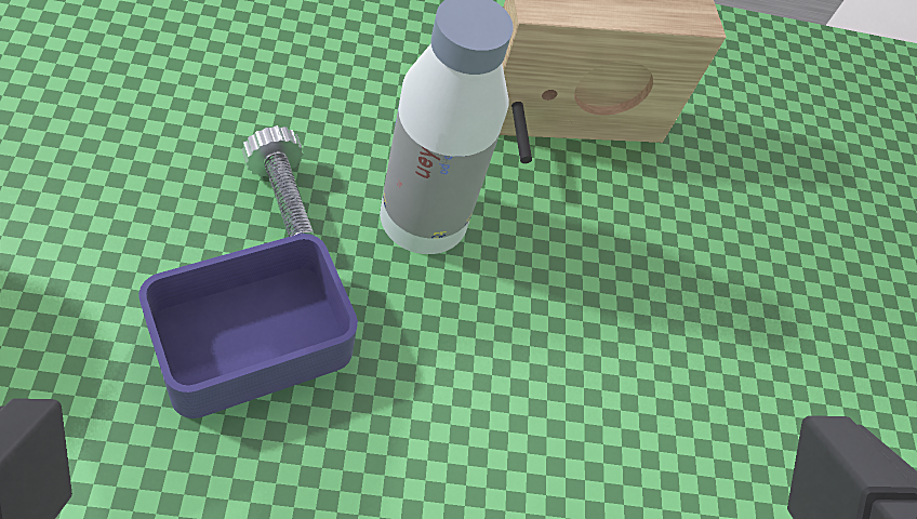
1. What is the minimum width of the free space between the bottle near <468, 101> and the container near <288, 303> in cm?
4.1
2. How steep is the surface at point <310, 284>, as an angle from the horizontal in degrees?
0
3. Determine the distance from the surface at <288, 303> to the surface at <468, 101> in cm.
13.1
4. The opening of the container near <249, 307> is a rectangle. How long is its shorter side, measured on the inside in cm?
5.1
